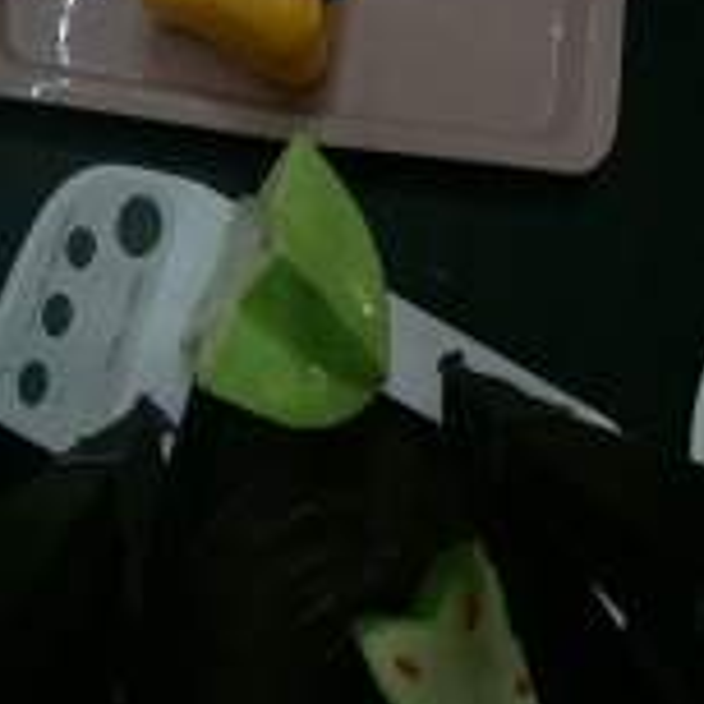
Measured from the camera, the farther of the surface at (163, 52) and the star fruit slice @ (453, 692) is the surface at (163, 52).
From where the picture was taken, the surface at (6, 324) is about 18.0 centimeters away.
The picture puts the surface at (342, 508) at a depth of 18.6 centimeters.
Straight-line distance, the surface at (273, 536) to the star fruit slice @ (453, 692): 5.1 centimeters.
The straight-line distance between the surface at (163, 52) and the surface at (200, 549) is 10.8 centimeters.
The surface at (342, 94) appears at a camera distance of 21.8 centimeters.
